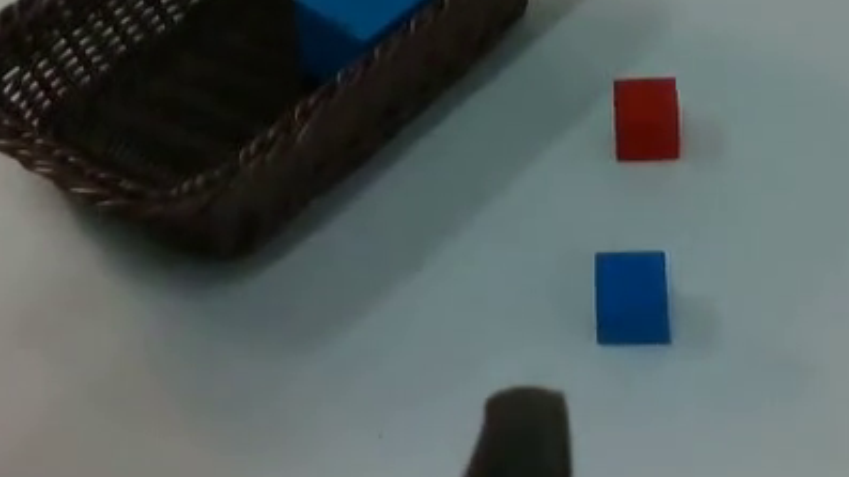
Query: Should I tell someone to clear more table space for the basket at pixel x=137, y=80 than for the red block at pixel x=646, y=101?
Result: yes
Query: Relative to the basket at pixel x=137, y=80, is the camera's pointing error a rightward one?
Result: yes
Query: Centered and lined up on top of the small blue block at pixel x=631, y=281, would the basket at pixel x=137, y=80 extend past both ends of it?
Result: yes
